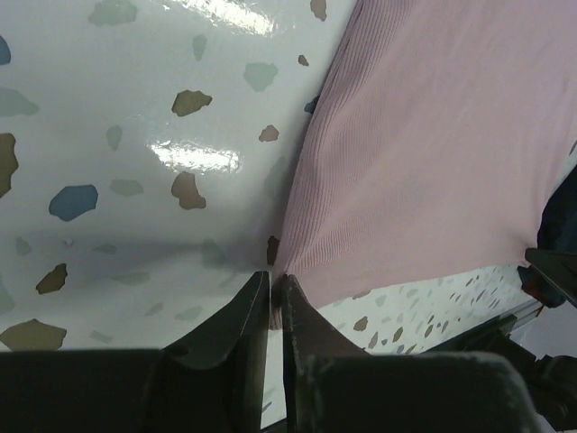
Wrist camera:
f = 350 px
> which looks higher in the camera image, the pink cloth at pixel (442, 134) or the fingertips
the pink cloth at pixel (442, 134)
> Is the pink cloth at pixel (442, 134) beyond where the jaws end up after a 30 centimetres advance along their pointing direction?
no
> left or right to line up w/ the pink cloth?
right
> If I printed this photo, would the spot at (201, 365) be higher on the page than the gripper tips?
no
